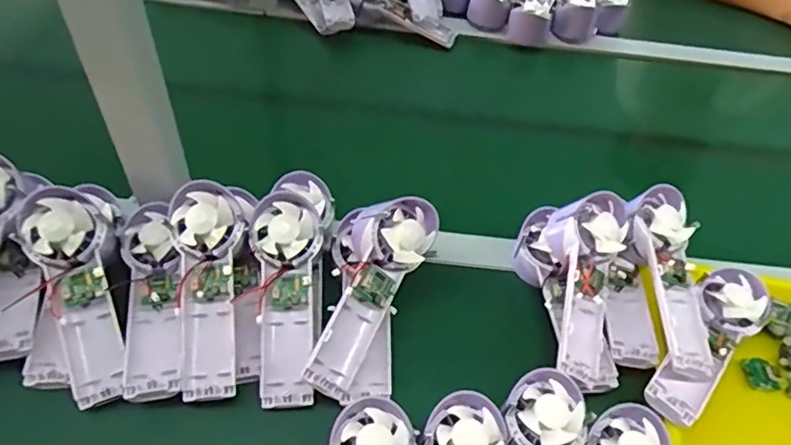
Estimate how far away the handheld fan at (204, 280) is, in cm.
46.2
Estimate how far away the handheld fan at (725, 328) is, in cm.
49.2
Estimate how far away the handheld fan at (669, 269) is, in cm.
49.9
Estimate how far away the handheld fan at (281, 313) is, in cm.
46.9
